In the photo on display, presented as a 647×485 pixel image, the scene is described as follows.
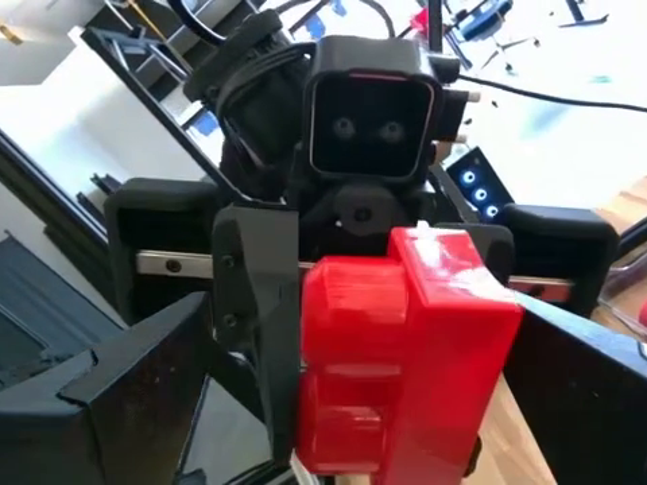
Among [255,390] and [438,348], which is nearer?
[438,348]

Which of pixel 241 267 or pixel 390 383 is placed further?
pixel 241 267

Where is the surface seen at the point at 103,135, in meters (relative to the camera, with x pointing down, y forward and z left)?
(-1.068, 4.312, 2.195)

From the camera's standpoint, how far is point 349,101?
157 millimetres

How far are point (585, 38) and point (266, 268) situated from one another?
4.583m

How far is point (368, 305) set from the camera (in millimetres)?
84

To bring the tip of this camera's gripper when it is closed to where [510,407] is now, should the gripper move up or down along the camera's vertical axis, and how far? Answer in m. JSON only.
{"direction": "down", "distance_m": 0.194}

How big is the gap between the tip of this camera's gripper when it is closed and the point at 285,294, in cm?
2.8

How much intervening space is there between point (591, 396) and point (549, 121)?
349.5 centimetres

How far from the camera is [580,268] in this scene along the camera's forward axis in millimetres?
170

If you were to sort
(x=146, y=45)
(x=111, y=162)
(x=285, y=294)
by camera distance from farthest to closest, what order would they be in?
(x=111, y=162) → (x=146, y=45) → (x=285, y=294)

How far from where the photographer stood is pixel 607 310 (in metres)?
0.577

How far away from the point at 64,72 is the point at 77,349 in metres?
2.856

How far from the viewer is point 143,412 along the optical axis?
0.072 metres

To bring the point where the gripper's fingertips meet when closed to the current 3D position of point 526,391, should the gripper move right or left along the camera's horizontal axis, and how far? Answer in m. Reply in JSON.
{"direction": "right", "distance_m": 0.033}

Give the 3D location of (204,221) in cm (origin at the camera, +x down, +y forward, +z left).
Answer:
(-0.8, 16.7, 4.6)

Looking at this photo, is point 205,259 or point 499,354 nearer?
point 499,354

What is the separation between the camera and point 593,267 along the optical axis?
6.61 inches

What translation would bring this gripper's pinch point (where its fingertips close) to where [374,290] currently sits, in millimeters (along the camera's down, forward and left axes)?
(-8, -24, 0)

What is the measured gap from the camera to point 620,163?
221.1cm

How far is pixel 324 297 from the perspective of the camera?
8.6 cm

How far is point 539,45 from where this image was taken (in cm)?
411.4

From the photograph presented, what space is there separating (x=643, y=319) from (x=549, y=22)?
456.8 cm

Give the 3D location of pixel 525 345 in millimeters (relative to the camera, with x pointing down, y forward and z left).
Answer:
(21, 92, -42)

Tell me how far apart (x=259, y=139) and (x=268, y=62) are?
1.43 inches

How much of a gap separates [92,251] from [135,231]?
0.421m

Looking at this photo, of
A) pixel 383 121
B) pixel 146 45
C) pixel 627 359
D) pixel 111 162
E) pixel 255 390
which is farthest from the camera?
pixel 111 162
